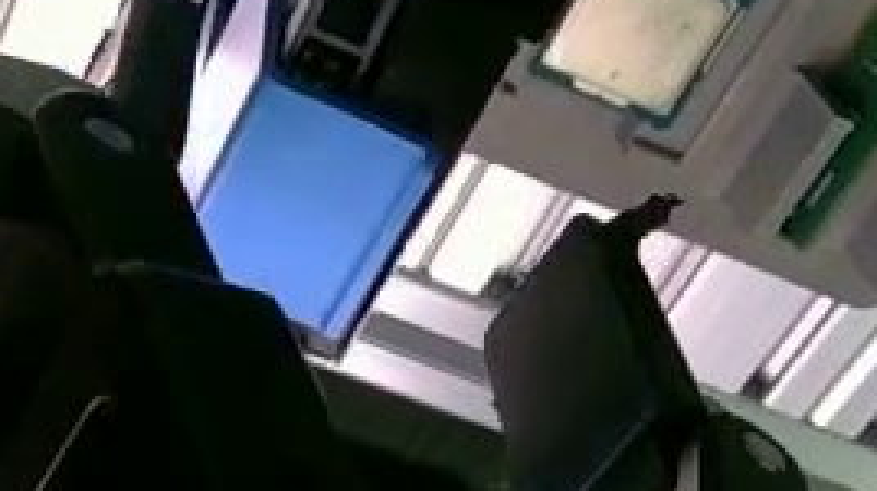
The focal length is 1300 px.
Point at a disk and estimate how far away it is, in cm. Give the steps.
Pixel: (312, 207)
Endpoints: (225, 164), (394, 257)
Size in the image = √((394 − 225)² + (257 − 164)²) = 193 px
Actual size ≈ 2.2 cm
Depth = focal length × actual size ÷ size in the image = 1300 × 2.2 ÷ 193 = 14.8 cm
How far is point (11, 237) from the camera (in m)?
0.10
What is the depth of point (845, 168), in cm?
27.9
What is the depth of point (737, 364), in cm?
34.4
